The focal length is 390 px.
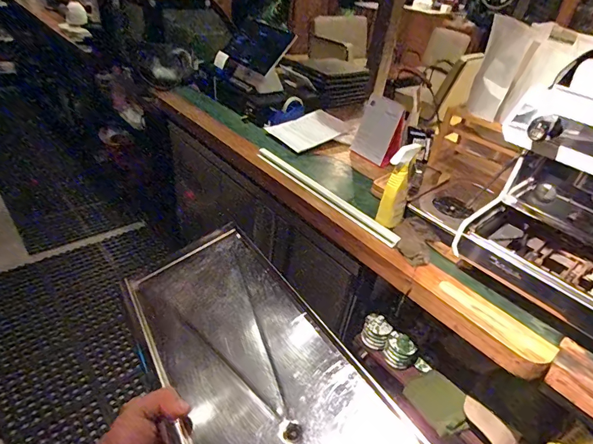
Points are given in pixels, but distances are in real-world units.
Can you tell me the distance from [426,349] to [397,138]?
715 millimetres

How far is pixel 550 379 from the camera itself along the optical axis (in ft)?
2.587

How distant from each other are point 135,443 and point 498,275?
0.843 m

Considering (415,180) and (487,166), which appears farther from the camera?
(487,166)

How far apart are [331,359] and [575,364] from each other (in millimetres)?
485

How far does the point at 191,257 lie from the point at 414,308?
0.791m

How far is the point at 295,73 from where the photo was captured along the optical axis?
5.805 ft

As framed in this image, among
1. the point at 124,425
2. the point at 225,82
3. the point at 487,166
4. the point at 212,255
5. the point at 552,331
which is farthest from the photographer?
the point at 225,82

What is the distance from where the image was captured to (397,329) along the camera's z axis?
1.183 meters

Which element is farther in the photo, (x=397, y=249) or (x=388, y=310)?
(x=388, y=310)

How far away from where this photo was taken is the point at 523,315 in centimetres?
90.4

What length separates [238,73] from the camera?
170.6cm

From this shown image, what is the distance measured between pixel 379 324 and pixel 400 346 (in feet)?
0.283

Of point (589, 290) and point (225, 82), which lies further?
point (225, 82)

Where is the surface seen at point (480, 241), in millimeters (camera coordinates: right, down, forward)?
(435, 47, 913)

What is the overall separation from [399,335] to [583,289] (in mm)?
489

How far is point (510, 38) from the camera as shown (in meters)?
1.151

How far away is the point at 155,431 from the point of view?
1.296ft

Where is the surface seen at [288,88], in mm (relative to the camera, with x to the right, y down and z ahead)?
(-39, -622, 1797)

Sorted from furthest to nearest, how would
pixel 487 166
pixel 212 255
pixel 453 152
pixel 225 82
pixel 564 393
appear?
1. pixel 225 82
2. pixel 453 152
3. pixel 487 166
4. pixel 564 393
5. pixel 212 255

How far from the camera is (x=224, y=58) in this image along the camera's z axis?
1.619m

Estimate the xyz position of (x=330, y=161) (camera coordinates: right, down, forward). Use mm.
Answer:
(122, -221, 1406)

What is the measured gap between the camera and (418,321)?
45.44 inches
